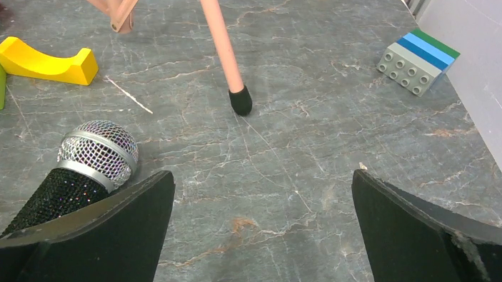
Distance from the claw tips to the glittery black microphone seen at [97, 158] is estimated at 12 centimeters.
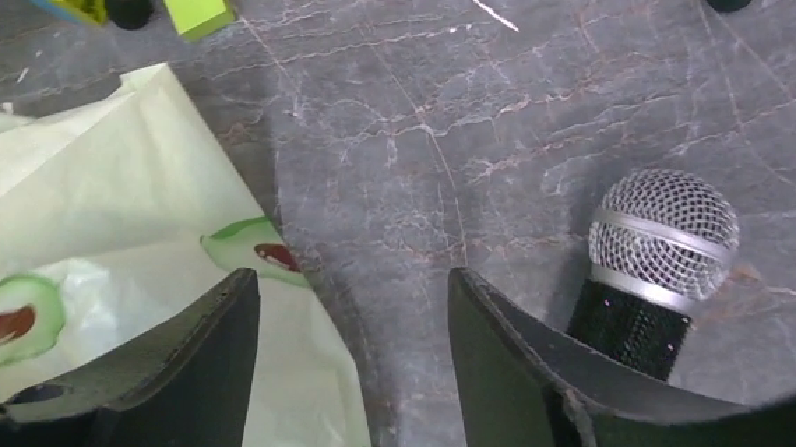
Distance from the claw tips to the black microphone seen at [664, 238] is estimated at 12 centimeters.
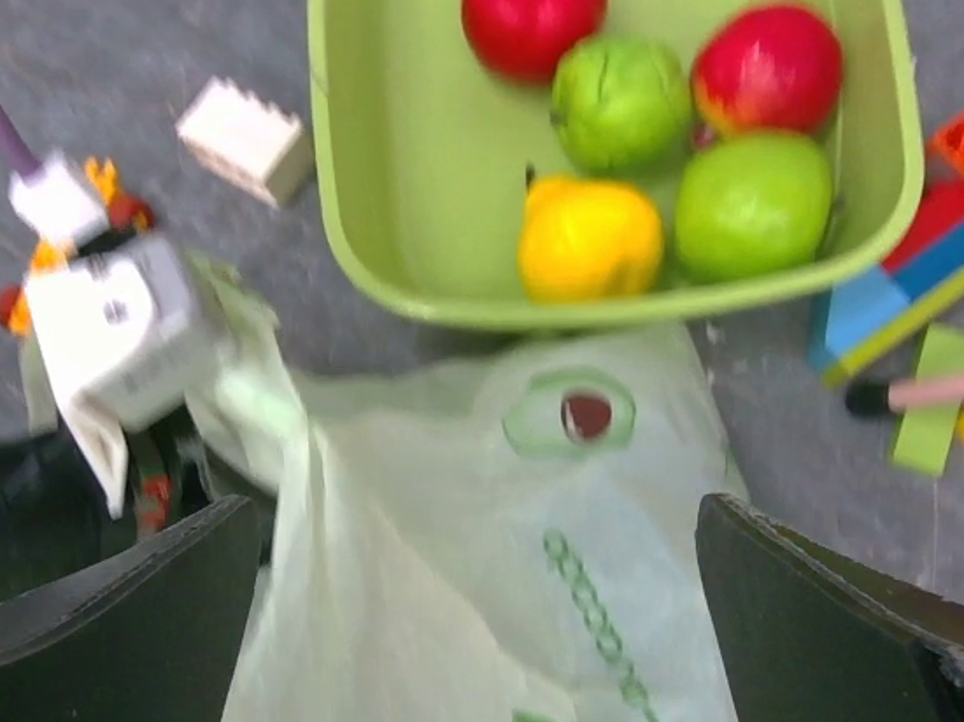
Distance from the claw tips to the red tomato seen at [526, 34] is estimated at 33 centimeters.
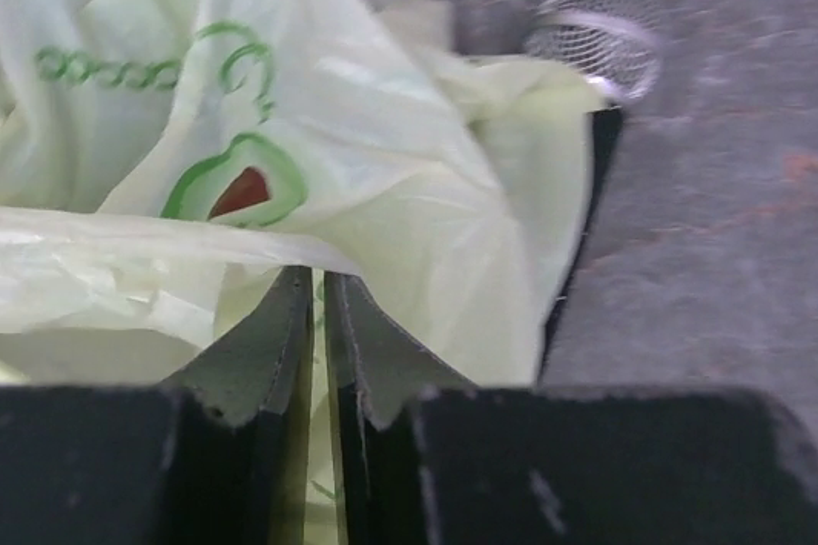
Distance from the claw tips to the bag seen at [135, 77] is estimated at 11 centimeters.
